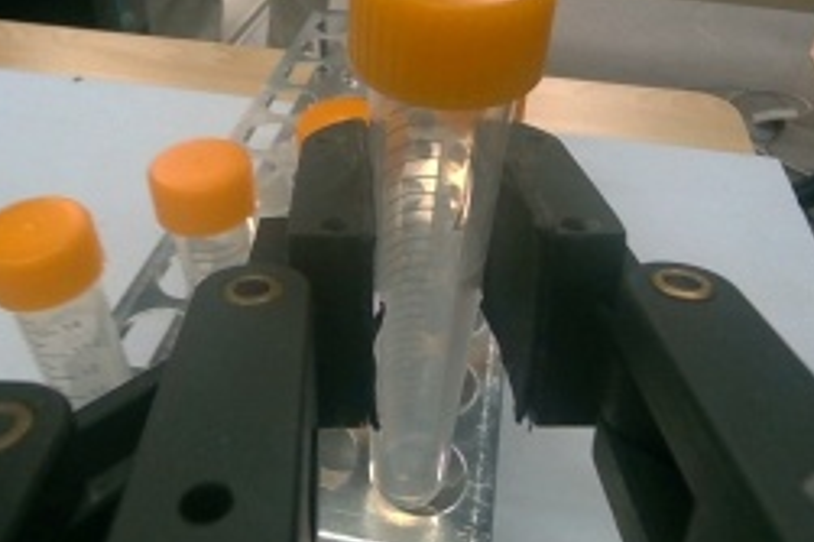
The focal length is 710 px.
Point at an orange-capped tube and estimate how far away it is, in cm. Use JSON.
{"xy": [202, 183], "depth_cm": 13.7}
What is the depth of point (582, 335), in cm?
7.9
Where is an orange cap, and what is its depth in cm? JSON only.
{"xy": [34, 245], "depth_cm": 12.3}
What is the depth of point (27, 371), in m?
0.257
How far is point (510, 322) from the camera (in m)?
0.086
